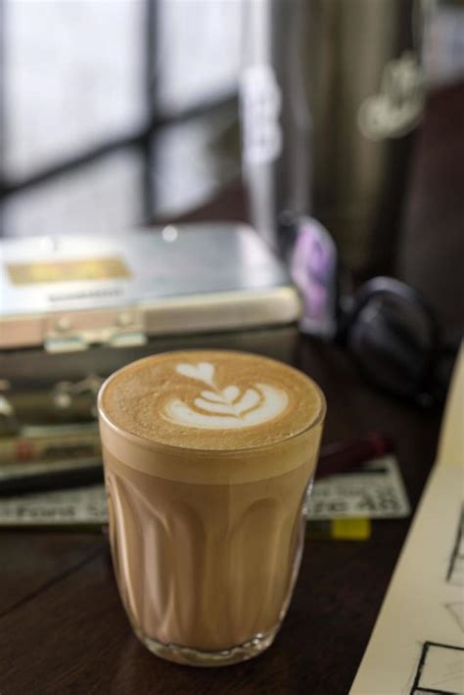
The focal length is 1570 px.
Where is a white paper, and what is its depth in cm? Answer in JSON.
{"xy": [361, 493], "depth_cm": 65.7}
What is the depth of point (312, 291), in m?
0.80
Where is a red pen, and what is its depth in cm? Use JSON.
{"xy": [351, 454], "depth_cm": 67.5}
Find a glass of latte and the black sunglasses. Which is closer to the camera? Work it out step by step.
Glass of latte: at (208, 497), depth ≈ 53.6 cm
Black sunglasses: at (371, 322), depth ≈ 77.7 cm
Compare the depths: 53.6 < 77.7
Closer to the camera: glass of latte
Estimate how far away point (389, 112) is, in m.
0.83
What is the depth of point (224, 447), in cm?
53.1
